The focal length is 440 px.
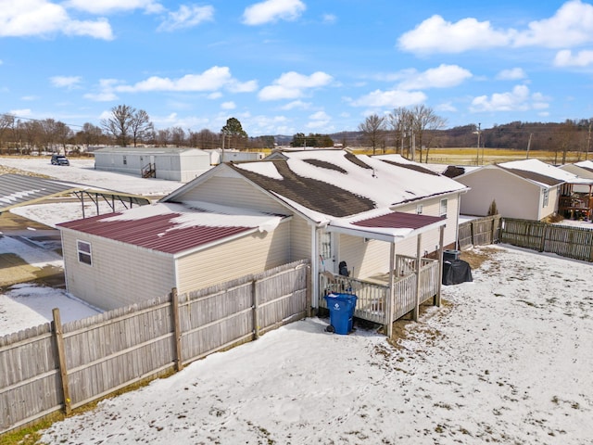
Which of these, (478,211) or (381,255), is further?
(478,211)

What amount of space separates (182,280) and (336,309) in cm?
400

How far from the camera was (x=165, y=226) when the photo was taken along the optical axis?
13.2m

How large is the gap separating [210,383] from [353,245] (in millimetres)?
6766

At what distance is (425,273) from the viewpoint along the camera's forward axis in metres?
13.2

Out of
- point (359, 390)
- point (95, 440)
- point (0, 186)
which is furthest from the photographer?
point (0, 186)

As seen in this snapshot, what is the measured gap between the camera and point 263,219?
42.7 feet

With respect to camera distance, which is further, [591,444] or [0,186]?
[0,186]

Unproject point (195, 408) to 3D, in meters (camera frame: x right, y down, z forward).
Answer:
(-1.83, 3.39, 8.09)

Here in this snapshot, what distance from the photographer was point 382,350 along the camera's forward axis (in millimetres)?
10719

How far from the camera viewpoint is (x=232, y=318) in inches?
413

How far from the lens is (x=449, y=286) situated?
1611cm

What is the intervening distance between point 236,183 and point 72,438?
9.01 metres

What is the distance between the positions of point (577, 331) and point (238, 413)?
9721mm

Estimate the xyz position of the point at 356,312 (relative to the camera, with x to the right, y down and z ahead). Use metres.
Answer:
(1.61, 2.44, 11.97)

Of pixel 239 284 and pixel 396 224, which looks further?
pixel 396 224

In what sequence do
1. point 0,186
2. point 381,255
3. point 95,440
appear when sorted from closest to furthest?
1. point 95,440
2. point 381,255
3. point 0,186

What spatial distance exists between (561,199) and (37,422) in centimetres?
3578

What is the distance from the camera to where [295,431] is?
749cm

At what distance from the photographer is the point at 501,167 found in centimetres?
3062

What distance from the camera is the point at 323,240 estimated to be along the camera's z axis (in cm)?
1332

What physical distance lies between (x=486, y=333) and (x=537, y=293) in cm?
473

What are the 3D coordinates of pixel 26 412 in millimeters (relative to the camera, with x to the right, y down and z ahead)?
(-4496, 3154, 7383)
